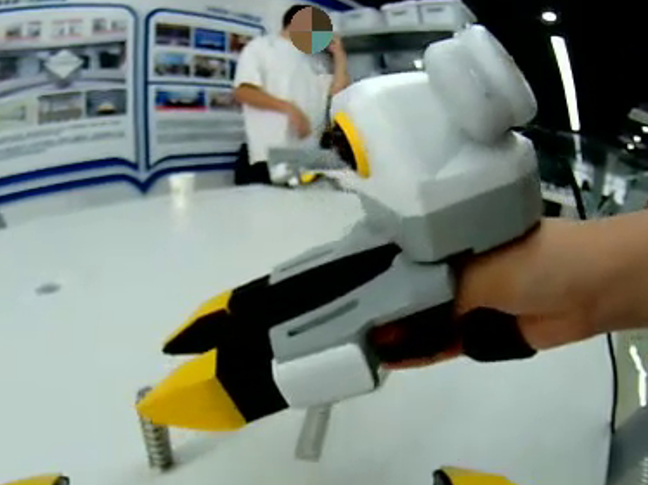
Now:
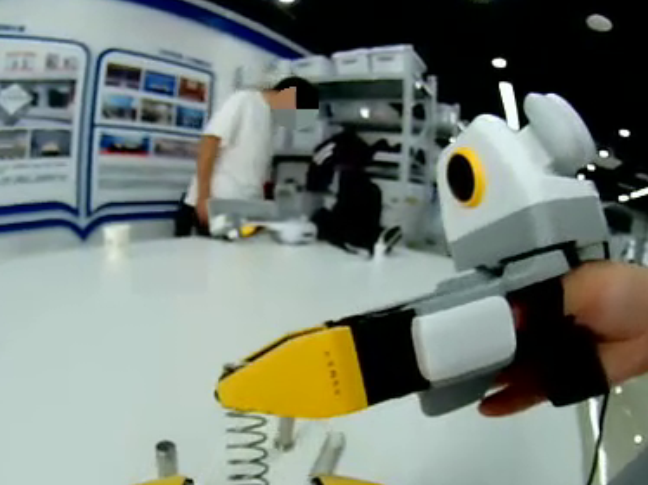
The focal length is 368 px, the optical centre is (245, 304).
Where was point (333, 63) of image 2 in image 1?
[383, 14]
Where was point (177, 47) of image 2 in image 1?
[224, 4]
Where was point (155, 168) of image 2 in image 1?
[212, 121]
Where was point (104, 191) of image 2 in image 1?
[163, 145]
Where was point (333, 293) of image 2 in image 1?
hidden
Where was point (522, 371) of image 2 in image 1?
moved
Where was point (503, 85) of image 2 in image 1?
[555, 40]
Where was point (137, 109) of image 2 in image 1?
[190, 66]
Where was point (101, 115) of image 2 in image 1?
[154, 73]
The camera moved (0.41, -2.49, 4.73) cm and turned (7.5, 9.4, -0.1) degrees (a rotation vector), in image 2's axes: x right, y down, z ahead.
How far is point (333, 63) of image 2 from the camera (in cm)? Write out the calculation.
Same point in image 1: (383, 14)
Lens distortion: too large to triangulate
Depth ≈ 216.6 cm
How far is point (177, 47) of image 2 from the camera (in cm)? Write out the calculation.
Same point in image 1: (224, 4)
Lens distortion: too large to triangulate
Depth ≈ 214.0 cm
